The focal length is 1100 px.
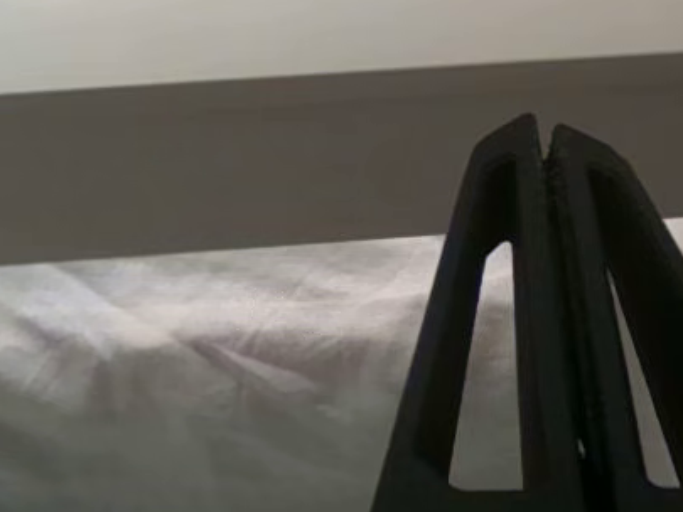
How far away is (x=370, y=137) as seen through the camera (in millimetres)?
452

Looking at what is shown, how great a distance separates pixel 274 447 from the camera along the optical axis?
776 mm

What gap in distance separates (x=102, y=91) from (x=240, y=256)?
351 millimetres

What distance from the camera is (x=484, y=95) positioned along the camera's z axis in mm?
436

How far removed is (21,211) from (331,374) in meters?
0.317

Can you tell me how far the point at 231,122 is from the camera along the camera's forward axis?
1.467 ft

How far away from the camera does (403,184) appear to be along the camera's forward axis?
470 millimetres

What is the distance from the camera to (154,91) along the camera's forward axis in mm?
436

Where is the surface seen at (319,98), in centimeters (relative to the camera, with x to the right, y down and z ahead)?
(-0.8, -6.3, 43.8)

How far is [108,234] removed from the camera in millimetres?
497

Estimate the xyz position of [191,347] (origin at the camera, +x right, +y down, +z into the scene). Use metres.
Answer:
(-0.099, 0.061, 0.763)

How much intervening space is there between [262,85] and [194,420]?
0.390 metres

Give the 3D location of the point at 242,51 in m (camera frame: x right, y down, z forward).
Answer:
(-0.039, -0.083, 0.444)

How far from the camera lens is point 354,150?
45.7cm

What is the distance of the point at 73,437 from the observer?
788 mm

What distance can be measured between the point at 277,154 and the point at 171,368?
339 mm
